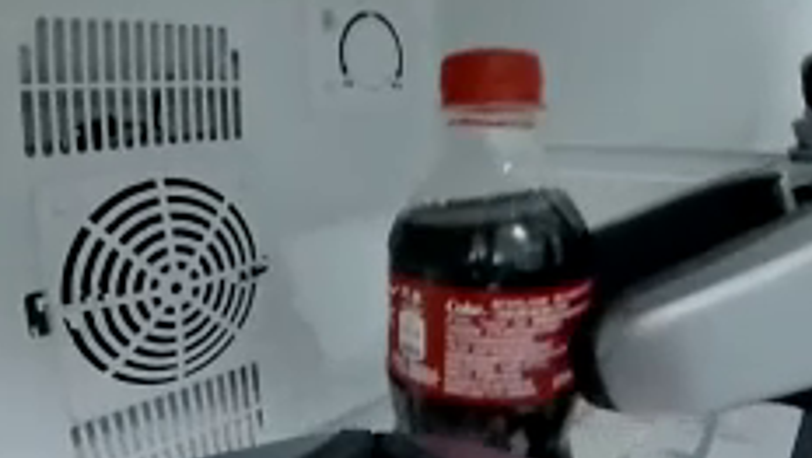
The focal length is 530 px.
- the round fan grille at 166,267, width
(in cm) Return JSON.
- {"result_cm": 8.5}
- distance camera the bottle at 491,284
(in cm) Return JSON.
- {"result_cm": 10.2}
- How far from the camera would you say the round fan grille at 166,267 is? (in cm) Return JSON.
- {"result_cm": 19.7}
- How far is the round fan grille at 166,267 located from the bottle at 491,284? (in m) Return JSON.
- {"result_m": 0.141}
